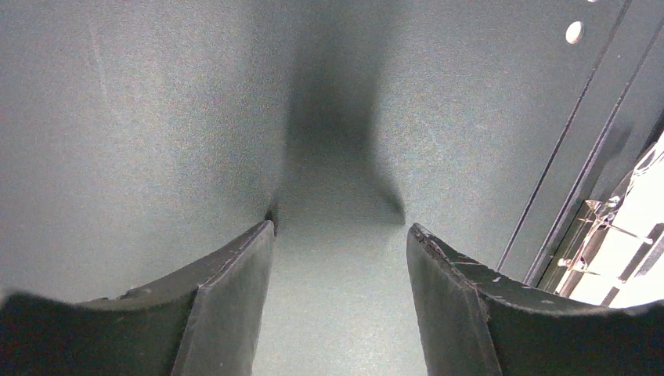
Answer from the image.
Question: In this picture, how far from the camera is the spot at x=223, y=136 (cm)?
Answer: The camera is 13.6 centimetres from the spot at x=223, y=136.

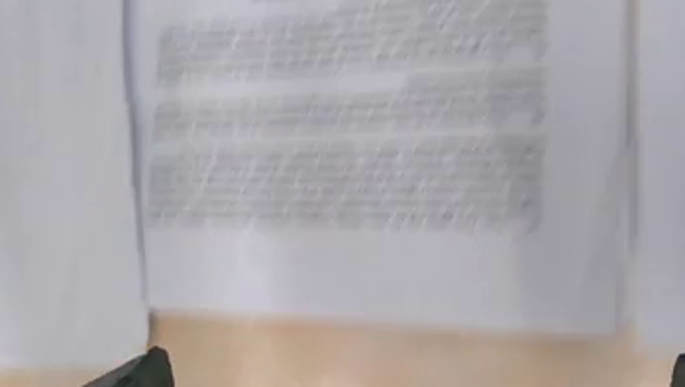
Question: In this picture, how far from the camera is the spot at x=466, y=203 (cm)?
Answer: The camera is 28.5 centimetres from the spot at x=466, y=203.

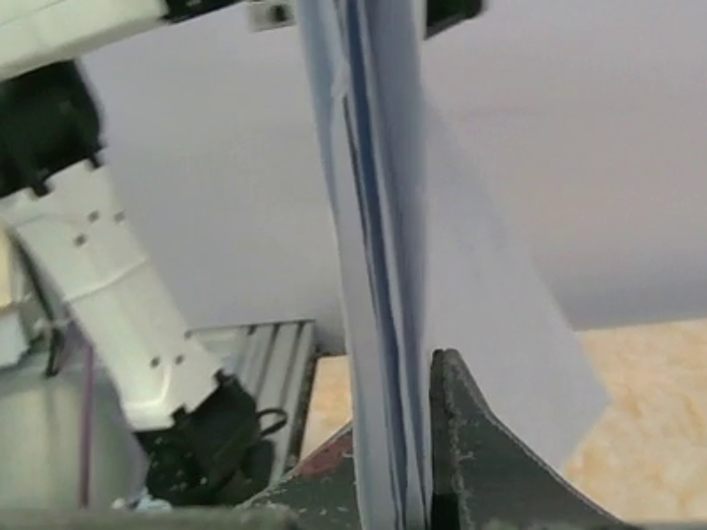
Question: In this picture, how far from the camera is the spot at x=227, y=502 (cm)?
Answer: The camera is 63.6 centimetres from the spot at x=227, y=502.

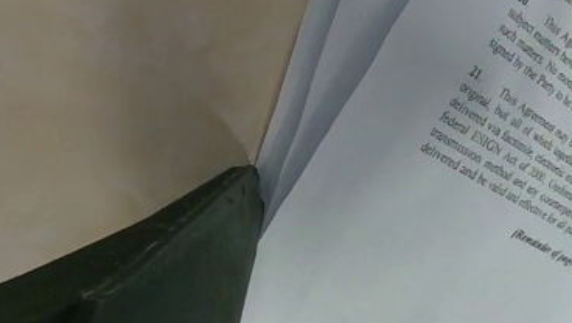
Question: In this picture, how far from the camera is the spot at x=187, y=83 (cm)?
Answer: The camera is 14.5 centimetres from the spot at x=187, y=83.

